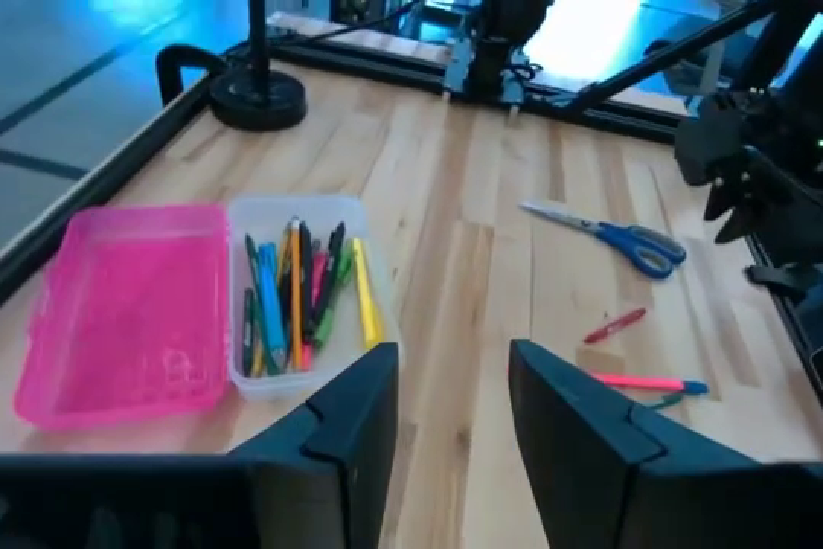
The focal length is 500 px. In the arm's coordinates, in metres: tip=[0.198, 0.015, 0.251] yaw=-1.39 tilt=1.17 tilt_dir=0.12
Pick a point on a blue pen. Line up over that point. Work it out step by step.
Blue pen: pixel (267, 250)
Where the gripper would land: below the image
Offset right in the image ≈ -0.114 m
Offset up in the image ≈ 0.289 m
Image right, in the arm's axes = (cos(yaw), sin(yaw)) = (cos(-1.39), sin(-1.39)) = (0.180, -0.984)
Image up, in the arm's axes = (-sin(yaw), cos(yaw)) = (0.984, 0.180)
Move = offset right × image right + offset up × image up = -0.114 × (0.180, -0.984) + 0.289 × (0.984, 0.180) = (0.264, 0.164) m
New position = tip + move = (0.198, 0.015) + (0.264, 0.164) = (0.462, 0.179) m
Distance to move = √(0.264² + 0.164²) = 0.311 m
Lined up before moving (within 0.02 m)? 0.311 ≥ 0.02, so no
